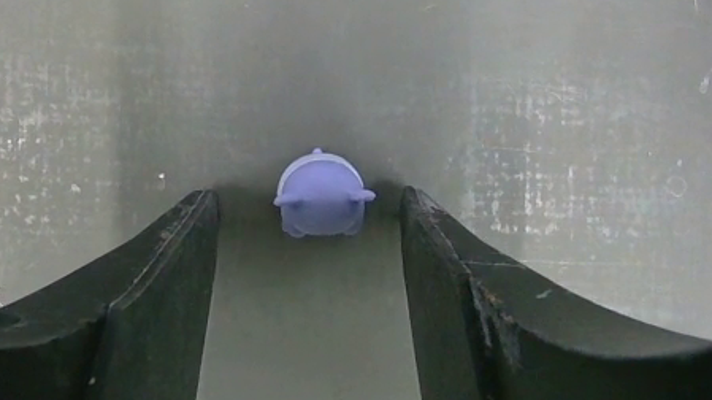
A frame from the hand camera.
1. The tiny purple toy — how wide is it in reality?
2.1 cm
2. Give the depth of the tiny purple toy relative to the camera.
13.6 cm
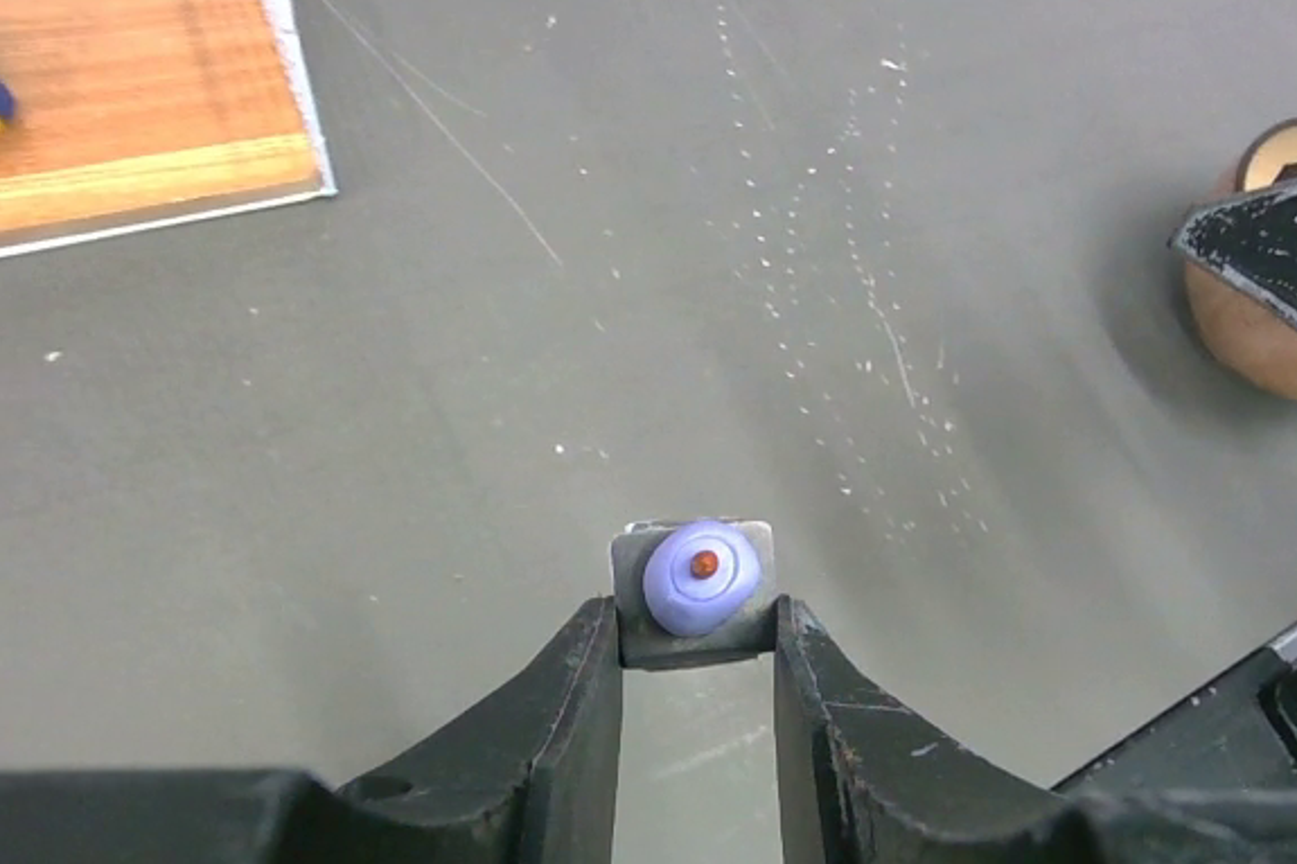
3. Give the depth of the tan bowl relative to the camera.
36.9 cm
